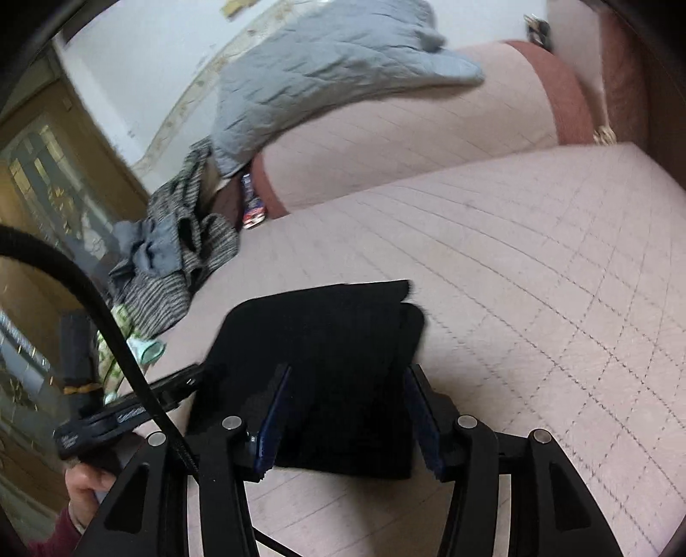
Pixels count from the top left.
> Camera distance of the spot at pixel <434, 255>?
around 25.8 cm
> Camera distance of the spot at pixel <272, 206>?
around 63.6 cm
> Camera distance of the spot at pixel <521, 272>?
around 18.9 cm
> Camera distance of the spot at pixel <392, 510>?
around 12.4 cm
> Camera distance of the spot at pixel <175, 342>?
around 44.1 cm
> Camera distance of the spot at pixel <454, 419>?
around 7.6 cm
